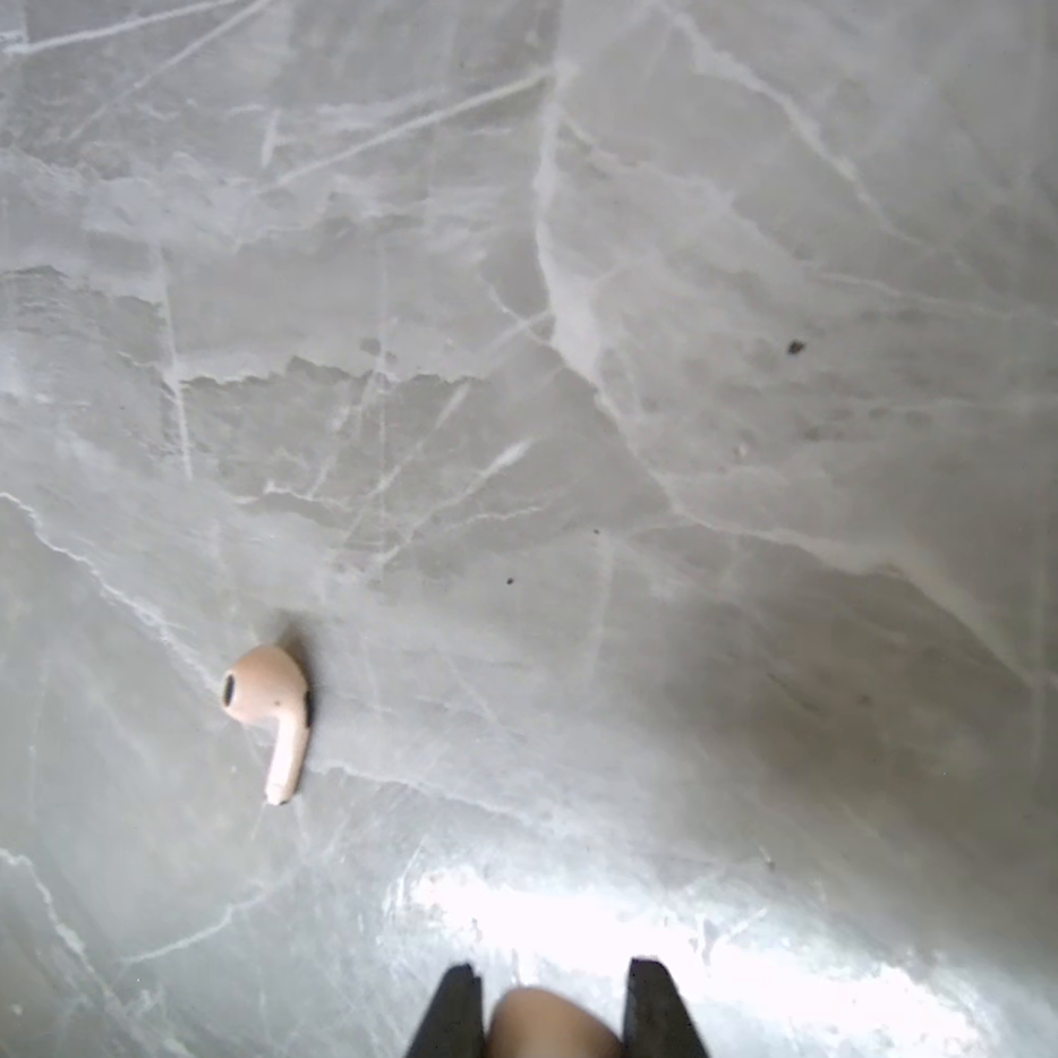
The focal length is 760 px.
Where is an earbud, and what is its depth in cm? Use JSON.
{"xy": [265, 682], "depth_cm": 15.6}
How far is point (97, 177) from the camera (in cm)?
18.4
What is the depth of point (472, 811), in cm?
15.2
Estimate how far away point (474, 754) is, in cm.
15.1
